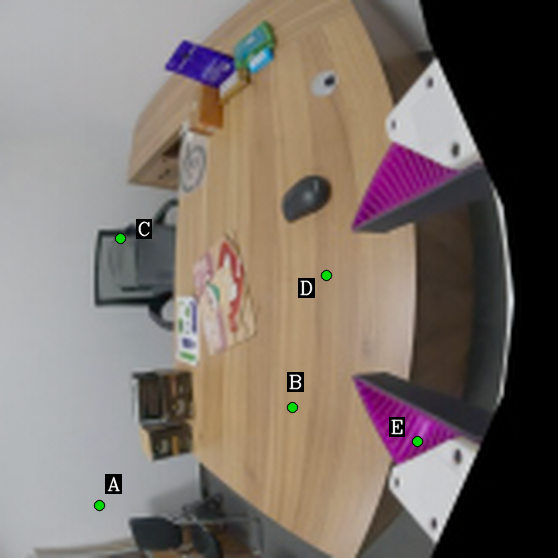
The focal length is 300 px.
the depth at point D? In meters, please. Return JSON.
{"answer_m": 0.493}

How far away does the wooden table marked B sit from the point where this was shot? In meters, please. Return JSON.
{"answer_m": 0.524}

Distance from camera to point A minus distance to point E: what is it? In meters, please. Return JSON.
{"answer_m": 1.362}

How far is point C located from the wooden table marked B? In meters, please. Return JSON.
{"answer_m": 1.253}

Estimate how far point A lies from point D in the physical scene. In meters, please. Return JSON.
{"answer_m": 2.473}

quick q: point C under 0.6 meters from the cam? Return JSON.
{"answer": false}

